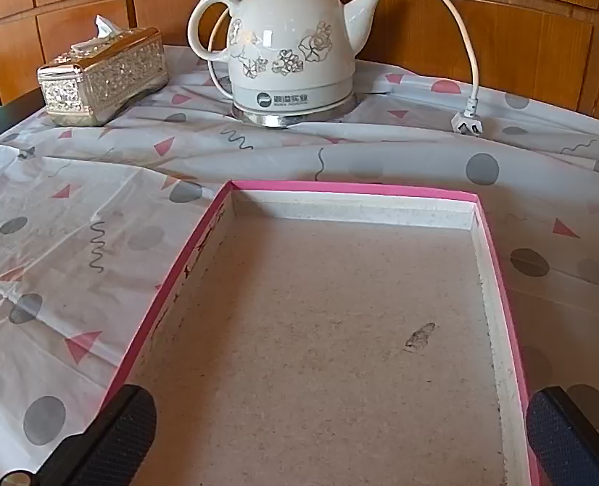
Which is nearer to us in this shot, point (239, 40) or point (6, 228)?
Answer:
Point (6, 228)
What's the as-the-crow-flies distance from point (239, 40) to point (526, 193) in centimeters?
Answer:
Around 32.8cm
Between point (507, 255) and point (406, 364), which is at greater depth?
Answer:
Point (507, 255)
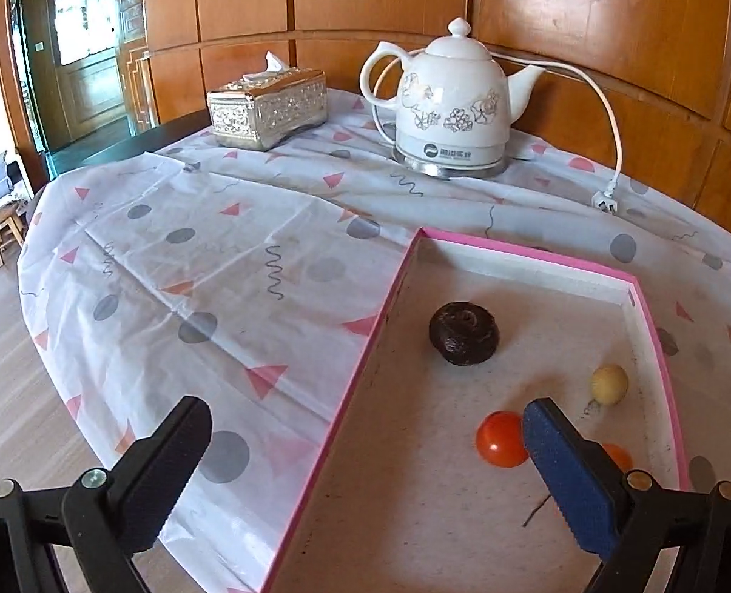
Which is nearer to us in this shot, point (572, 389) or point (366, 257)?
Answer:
Point (572, 389)
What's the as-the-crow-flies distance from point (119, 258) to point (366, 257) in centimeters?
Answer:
Around 23.8cm
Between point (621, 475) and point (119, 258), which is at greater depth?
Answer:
Point (119, 258)
